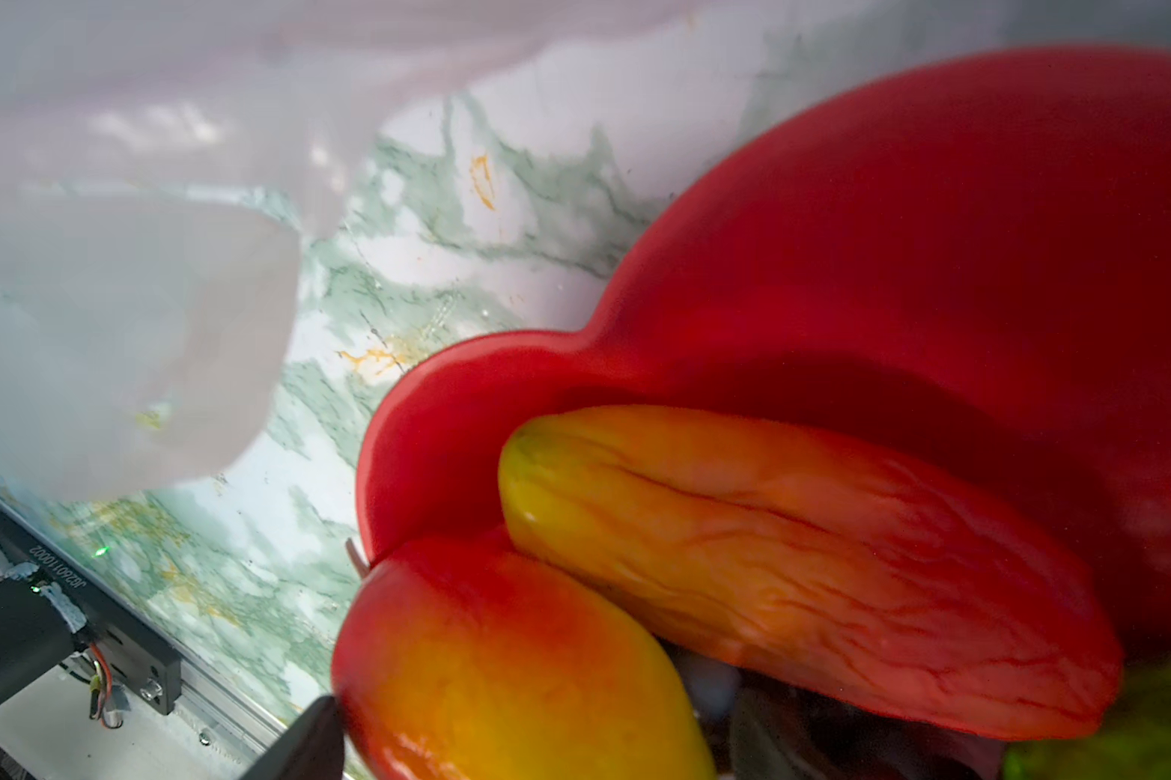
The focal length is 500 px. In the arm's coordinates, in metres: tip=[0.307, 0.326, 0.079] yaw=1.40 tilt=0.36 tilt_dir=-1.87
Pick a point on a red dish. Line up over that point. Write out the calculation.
Red dish: at (931, 276)
Going straight down, the gripper lands at: (525, 723)
Gap right in the picture ≈ 0.055 m
Gap up in the picture ≈ 0.074 m
Picture right, in the arm's axes = (cos(yaw), sin(yaw)) = (cos(1.40), sin(1.40)) = (0.170, 0.985)
Picture up, in the arm's axes = (-sin(yaw), cos(yaw)) = (-0.985, 0.170)
Move = gap right · picture right + gap up · picture up = 0.055 · (0.170, 0.985) + 0.074 · (-0.985, 0.170) = (-0.064, 0.067) m
Goal = tip + move = (0.307, 0.326) + (-0.064, 0.067) = (0.243, 0.393) m
Length of the move = √((-0.064)² + 0.067²) = 0.093 m
Lined up before the move (within 0.02 m)? 0.093 ≥ 0.02, so no
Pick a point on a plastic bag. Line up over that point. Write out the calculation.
Plastic bag: at (3, 142)
Going straight down, the gripper lands at: (525, 723)
Gap right in the picture ≈ -0.241 m
Gap up in the picture ≈ 0.104 m
Picture right, in the arm's axes = (cos(yaw), sin(yaw)) = (cos(1.40), sin(1.40)) = (0.170, 0.985)
Picture up, in the arm's axes = (-sin(yaw), cos(yaw)) = (-0.985, 0.170)
Move = gap right · picture right + gap up · picture up = -0.241 · (0.170, 0.985) + 0.104 · (-0.985, 0.170) = (-0.143, -0.220) m
Goal = tip + move = (0.307, 0.326) + (-0.143, -0.220) = (0.164, 0.106) m
Length of the move = √((-0.143)² + (-0.220)²) = 0.262 m
Lined up before the move (within 0.02 m)? 0.262 ≥ 0.02, so no
